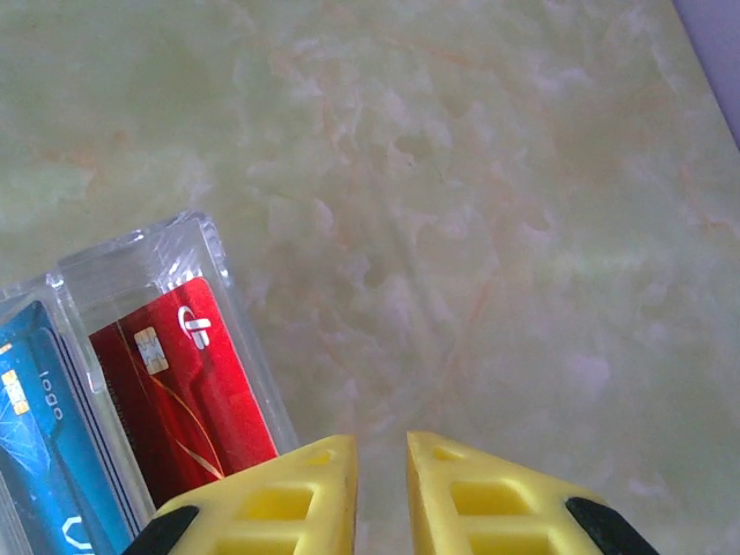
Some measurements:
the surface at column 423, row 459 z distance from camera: 7.6 centimetres
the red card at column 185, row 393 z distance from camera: 11.0 centimetres
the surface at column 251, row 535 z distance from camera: 5.8 centimetres
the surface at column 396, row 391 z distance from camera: 16.1 centimetres
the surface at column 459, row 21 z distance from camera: 18.0 centimetres
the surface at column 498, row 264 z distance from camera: 17.4 centimetres
